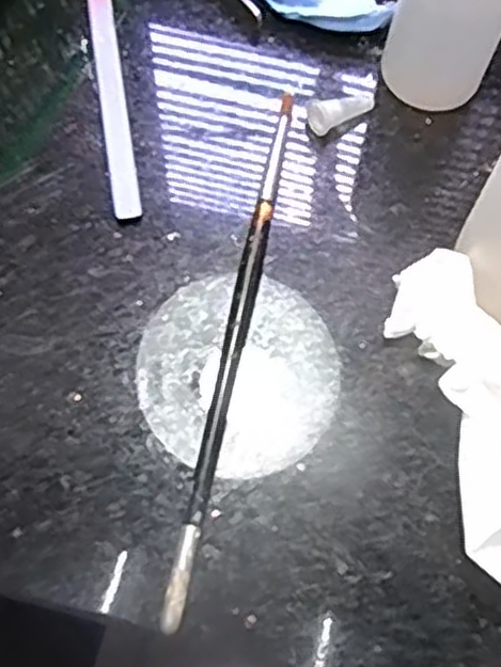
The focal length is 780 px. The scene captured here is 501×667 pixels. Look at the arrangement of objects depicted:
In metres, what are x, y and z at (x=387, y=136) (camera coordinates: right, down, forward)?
(0.053, -0.077, 0.295)

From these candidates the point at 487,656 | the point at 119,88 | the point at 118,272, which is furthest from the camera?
the point at 119,88

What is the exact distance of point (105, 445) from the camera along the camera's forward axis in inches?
9.63

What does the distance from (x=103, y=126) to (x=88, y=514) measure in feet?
0.455

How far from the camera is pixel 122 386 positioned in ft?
0.825

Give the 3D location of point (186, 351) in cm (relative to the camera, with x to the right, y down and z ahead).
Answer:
(-2.1, 0.5, 25.7)

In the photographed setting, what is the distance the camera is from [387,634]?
8.90 inches

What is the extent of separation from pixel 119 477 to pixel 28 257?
8.3 cm

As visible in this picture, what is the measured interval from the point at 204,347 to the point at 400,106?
125 mm

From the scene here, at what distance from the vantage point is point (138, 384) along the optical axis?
0.251 meters

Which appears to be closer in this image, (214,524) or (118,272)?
(214,524)

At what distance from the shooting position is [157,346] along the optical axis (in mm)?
256

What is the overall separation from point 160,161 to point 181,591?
14.9cm

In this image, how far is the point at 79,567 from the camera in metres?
0.232

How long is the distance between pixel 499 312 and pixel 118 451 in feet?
0.424

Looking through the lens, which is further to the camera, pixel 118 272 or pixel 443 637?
pixel 118 272

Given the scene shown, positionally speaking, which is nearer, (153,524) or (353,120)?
(153,524)

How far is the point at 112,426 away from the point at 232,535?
0.162ft

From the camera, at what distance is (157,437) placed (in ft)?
0.804

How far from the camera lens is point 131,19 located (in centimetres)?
31.2

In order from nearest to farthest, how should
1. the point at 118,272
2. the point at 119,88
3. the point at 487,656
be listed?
the point at 487,656 → the point at 118,272 → the point at 119,88

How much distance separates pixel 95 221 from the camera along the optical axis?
0.900 ft

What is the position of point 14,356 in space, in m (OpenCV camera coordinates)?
(-0.075, 0.007, 0.255)
